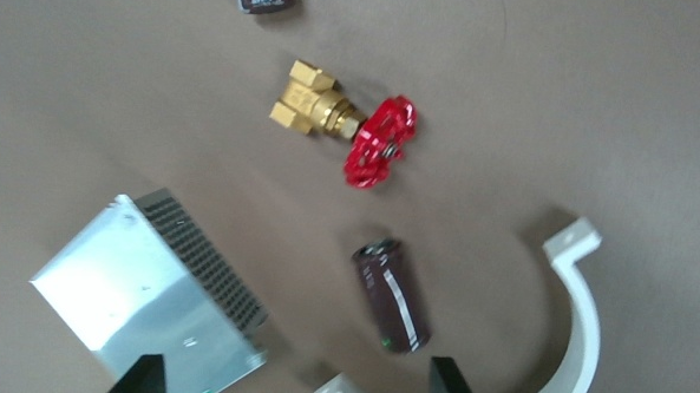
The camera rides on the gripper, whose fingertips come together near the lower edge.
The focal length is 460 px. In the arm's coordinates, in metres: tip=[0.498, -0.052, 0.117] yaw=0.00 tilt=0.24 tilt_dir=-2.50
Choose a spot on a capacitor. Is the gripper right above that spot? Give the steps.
Capacitor: at (393, 296)
Spot straight below the gripper: (348, 262)
Gap right in the picture ≈ 0.029 m
Gap up in the picture ≈ -0.011 m
Picture right, in the arm's axes = (cos(yaw), sin(yaw)) = (cos(0.00), sin(0.00)) = (1.000, 0.000)
Picture up, in the arm's axes = (-sin(yaw), cos(yaw)) = (0.000, 1.000)
Move = gap right × picture right + gap up × picture up = 0.029 × (1.000, 0.000) + (-0.011) × (0.000, 1.000) = (0.029, -0.011) m
New position = tip + move = (0.498, -0.052) + (0.029, -0.011) = (0.527, -0.063) m
Distance to move = √(0.029² + (-0.011)²) = 0.031 m
Lined up (within 0.02 m)? 0.031 ≥ 0.02, so no
